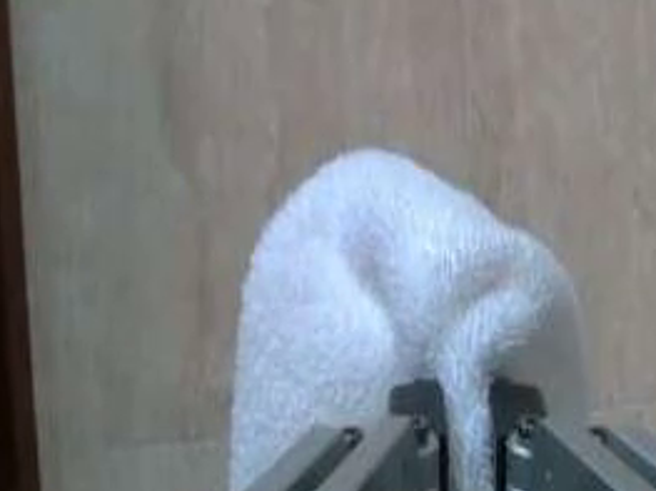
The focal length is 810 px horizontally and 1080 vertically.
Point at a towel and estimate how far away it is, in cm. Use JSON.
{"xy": [395, 315], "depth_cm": 21.1}
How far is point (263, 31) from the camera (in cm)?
43.2
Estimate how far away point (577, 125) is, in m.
0.429
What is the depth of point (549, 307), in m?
0.209
